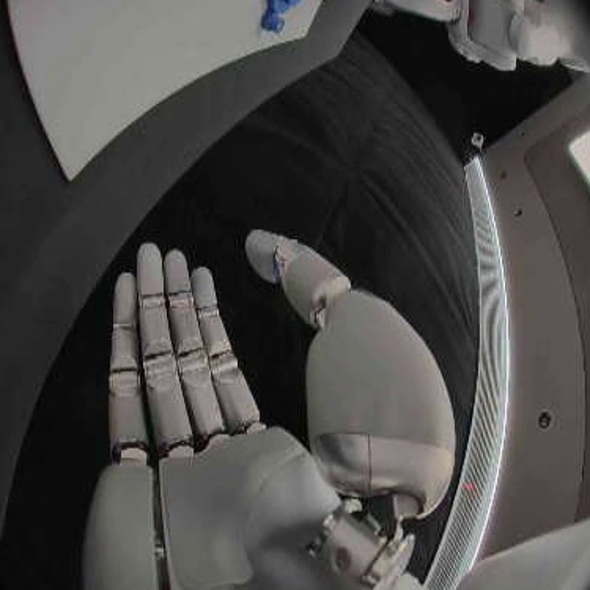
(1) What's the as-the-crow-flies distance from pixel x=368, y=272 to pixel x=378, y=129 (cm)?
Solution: 81.1 cm
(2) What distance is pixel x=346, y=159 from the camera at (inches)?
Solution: 33.0 in
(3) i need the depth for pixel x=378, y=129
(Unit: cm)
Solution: 105.9 cm
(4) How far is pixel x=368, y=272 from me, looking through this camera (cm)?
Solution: 73.3 cm
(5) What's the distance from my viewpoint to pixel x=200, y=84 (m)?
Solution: 0.163 m
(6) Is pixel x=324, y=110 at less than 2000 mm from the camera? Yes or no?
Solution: yes
